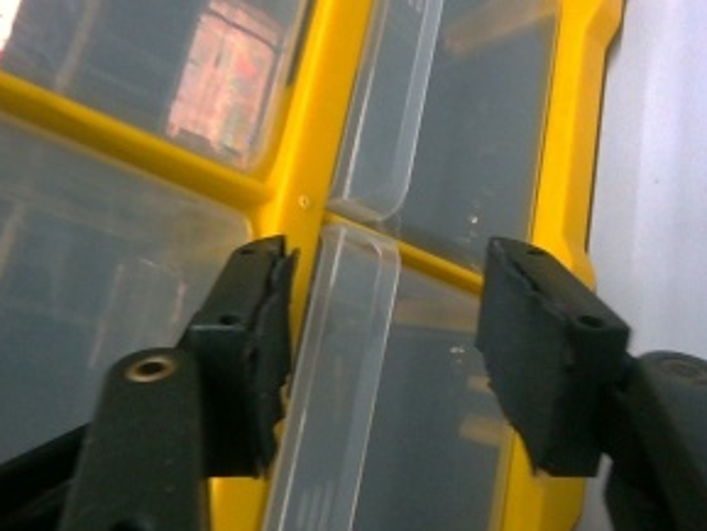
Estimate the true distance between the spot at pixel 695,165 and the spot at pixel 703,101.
0.021m
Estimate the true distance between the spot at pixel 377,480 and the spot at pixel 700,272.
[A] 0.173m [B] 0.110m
[B]
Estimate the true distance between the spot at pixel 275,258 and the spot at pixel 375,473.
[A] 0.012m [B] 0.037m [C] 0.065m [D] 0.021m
[C]
